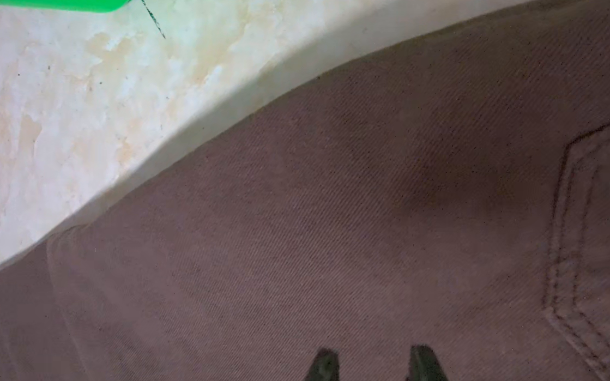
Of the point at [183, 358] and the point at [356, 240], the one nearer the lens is the point at [356, 240].
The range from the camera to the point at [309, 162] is 7 inches.
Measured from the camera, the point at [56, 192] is 13 inches away.
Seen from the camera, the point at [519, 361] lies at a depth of 5 inches.
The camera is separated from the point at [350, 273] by 6 inches.
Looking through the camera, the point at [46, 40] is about 13 inches away.
